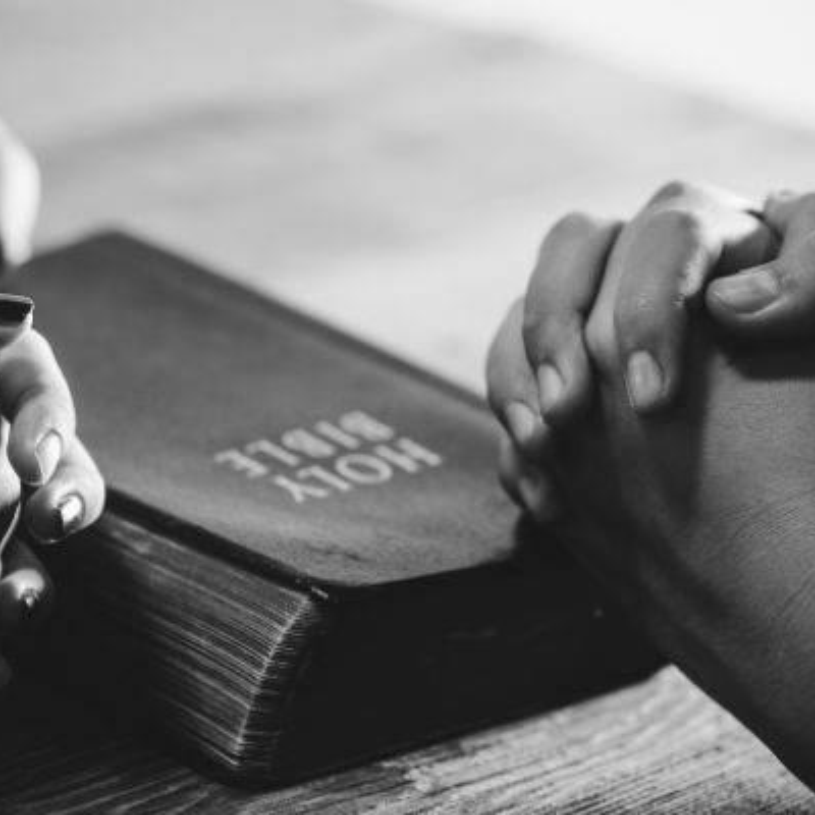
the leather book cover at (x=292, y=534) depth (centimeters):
61.7
